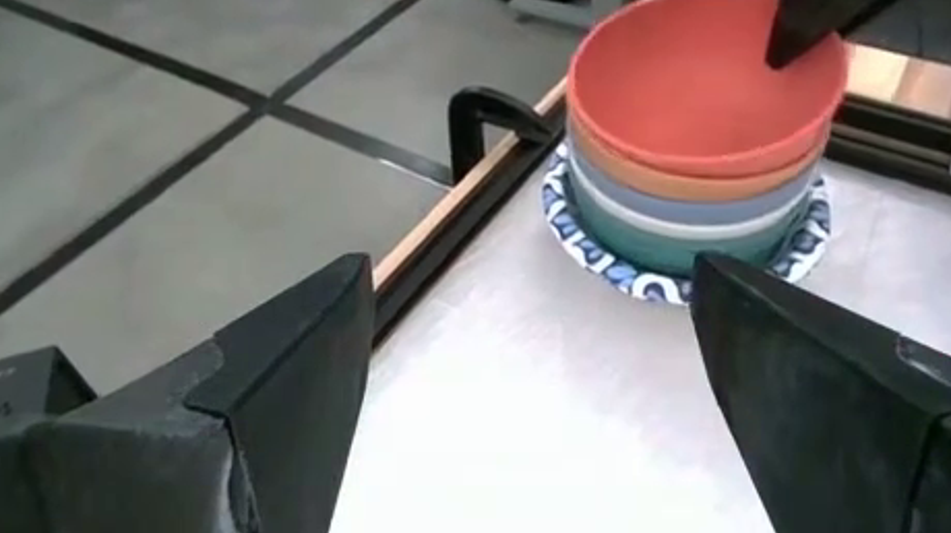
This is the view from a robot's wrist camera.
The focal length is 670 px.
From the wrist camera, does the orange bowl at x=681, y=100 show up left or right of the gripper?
Right, judging by the image.
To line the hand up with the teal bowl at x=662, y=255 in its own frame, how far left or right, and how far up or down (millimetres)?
Go 106 millimetres to the right and 130 millimetres down.
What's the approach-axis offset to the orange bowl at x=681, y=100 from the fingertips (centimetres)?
About 32.0 centimetres along the axis.
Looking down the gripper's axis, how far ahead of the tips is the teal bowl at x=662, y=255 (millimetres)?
263 millimetres more.
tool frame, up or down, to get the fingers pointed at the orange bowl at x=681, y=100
Go down.
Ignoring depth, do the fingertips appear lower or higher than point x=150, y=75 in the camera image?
In the camera image, the fingertips appear lower than point x=150, y=75.
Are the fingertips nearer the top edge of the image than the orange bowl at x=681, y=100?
No.
